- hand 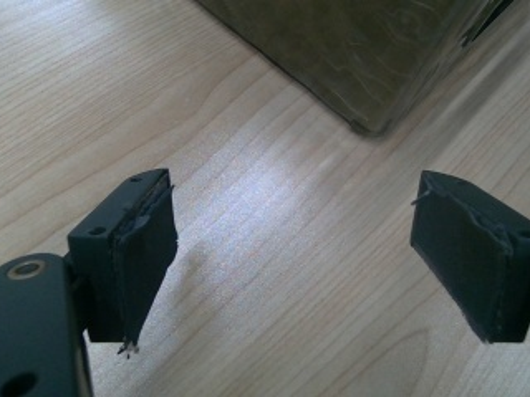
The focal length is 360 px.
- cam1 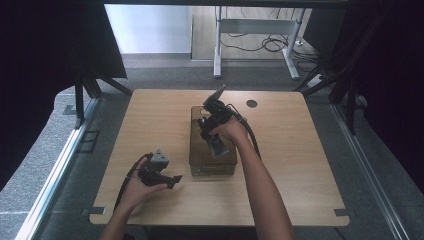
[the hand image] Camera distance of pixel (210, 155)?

Close to 0.144 metres.

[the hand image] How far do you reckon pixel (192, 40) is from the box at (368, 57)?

Estimated: 0.084 metres.

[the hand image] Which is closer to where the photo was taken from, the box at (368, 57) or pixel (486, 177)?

The box at (368, 57) is closer to the camera.

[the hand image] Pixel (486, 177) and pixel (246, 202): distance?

Just about 0.101 metres.

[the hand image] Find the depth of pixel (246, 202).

Estimated at 0.138 metres.

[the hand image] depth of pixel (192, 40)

0.166 metres or so.

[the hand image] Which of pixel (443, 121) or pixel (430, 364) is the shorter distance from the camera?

Should be pixel (430, 364).

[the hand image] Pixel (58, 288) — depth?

It's roughly 0.065 metres from the lens.

